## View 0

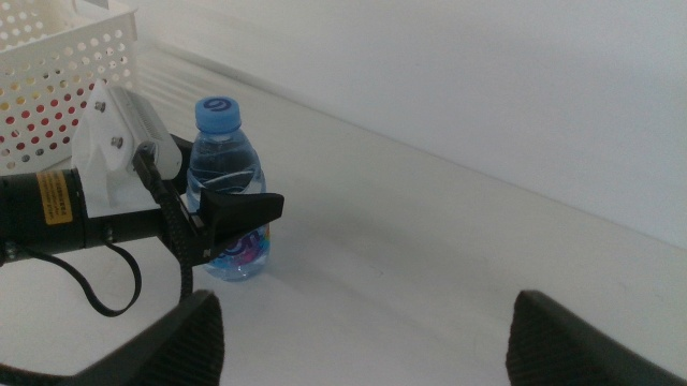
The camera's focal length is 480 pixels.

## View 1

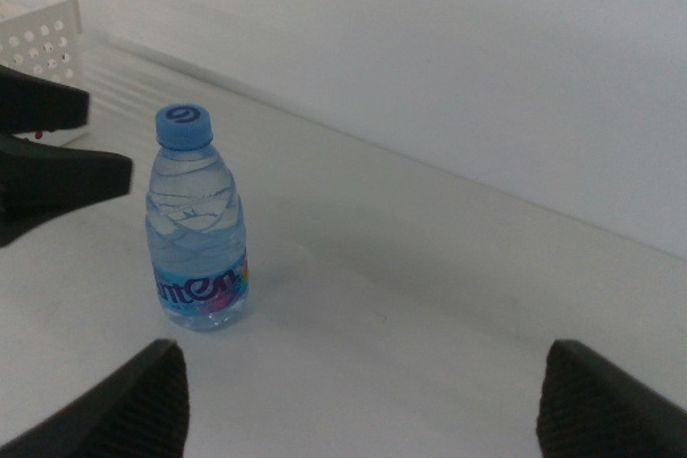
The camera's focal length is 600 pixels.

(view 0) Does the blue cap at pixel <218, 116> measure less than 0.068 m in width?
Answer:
Yes
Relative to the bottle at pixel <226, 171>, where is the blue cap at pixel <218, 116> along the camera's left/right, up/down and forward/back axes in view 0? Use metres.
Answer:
Left 0.001 m, up 0.038 m and back 0.019 m
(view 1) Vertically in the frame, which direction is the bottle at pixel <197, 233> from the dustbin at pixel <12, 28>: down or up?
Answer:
Down
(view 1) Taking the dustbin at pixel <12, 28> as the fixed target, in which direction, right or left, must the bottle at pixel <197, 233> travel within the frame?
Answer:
Left
